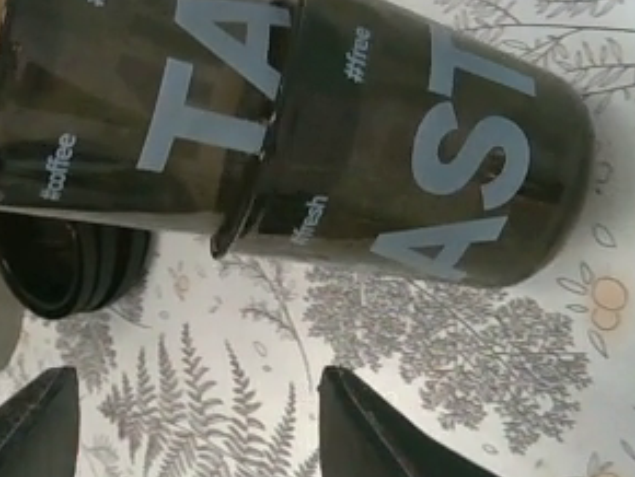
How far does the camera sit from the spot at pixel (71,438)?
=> Approx. 5.4 inches.
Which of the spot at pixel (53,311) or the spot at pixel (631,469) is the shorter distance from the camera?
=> The spot at pixel (631,469).
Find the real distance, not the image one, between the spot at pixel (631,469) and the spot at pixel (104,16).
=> Approx. 8.0 inches.
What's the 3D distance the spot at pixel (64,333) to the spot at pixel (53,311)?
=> Approx. 2.6 inches.
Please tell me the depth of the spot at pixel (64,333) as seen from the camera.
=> Approx. 18.9 inches.
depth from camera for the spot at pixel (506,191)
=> Approx. 9.6 inches.
